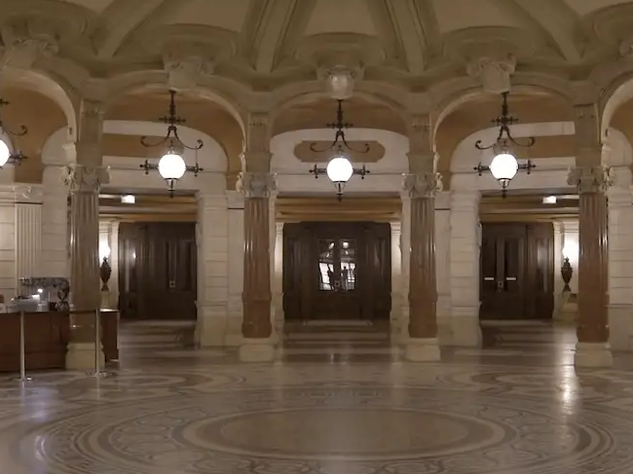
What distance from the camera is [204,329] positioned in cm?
1836

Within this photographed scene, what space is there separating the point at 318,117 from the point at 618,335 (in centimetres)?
724

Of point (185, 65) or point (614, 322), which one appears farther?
point (614, 322)

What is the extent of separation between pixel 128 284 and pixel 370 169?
12704 mm

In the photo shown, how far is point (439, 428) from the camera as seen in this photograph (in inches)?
331

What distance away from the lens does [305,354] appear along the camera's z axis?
16.1 meters

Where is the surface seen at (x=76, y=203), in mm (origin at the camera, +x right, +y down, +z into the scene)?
(-3645, -510, 14149)

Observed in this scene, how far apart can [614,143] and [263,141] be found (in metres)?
6.65

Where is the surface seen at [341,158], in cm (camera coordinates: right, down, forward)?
(39, -121, 1398)

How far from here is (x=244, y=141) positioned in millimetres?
14706

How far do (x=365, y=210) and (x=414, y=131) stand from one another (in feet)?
31.3

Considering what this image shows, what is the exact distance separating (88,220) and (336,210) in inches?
415

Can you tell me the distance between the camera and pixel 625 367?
13448 millimetres

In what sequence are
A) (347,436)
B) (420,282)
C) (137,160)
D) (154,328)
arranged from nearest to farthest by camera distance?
(347,436) → (420,282) → (137,160) → (154,328)

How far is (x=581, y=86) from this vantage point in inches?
529

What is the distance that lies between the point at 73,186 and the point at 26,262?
3.87m

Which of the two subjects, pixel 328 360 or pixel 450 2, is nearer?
pixel 450 2

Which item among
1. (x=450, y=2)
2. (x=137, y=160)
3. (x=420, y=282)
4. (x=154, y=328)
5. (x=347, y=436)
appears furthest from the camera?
(x=154, y=328)

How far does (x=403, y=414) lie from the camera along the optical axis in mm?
9296

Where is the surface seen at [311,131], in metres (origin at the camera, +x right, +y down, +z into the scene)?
(-0.10, -2.16, 18.66)

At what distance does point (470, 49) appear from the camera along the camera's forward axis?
13.5m

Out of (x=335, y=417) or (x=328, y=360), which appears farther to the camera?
(x=328, y=360)

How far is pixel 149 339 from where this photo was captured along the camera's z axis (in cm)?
2056
